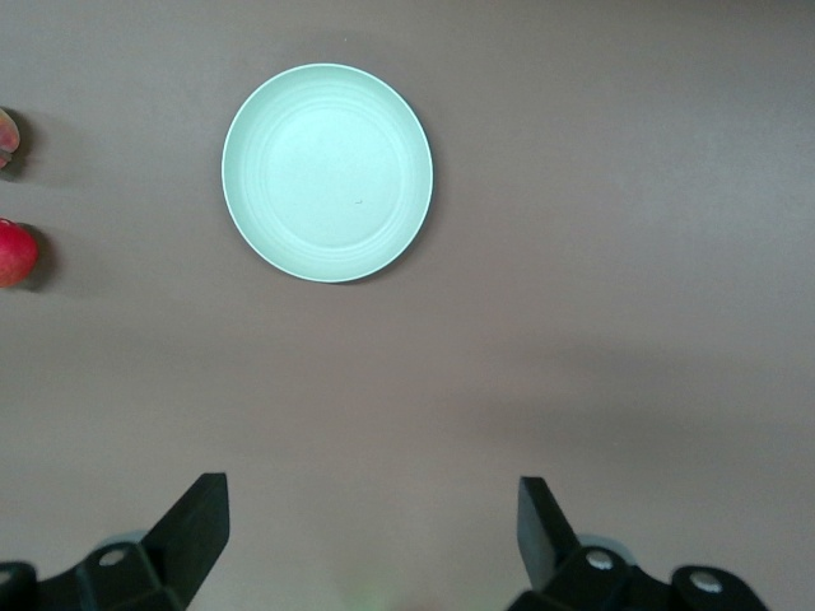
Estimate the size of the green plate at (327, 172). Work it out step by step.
Physical size ≈ 23.1 cm
Edge pixels: (327, 64), (327, 283)
Size in pixels = 283 − 64 = 219 px
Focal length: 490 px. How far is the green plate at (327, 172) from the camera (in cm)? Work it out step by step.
Depth = focal length × physical size / size in pixels = 490 × 23.1 / 219 = 51.7 cm
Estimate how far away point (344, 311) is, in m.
0.582
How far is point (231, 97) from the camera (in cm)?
54.0
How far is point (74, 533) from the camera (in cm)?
66.1
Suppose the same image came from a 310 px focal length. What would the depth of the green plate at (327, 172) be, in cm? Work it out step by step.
Depth = focal length × physical size / size in pixels = 310 × 23.1 / 219 = 32.7 cm
